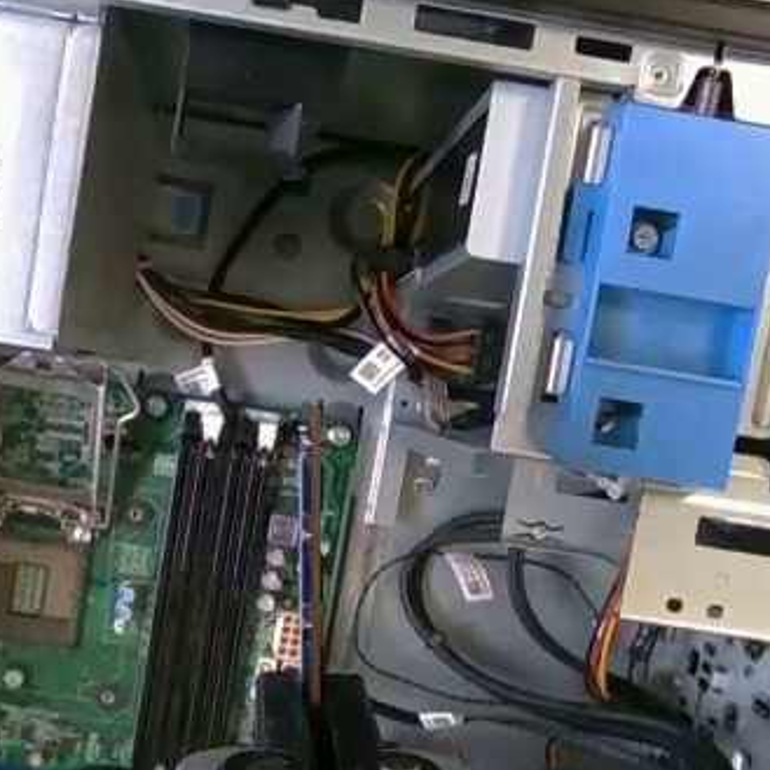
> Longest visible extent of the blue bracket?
8.2cm
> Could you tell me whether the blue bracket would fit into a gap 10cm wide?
Yes
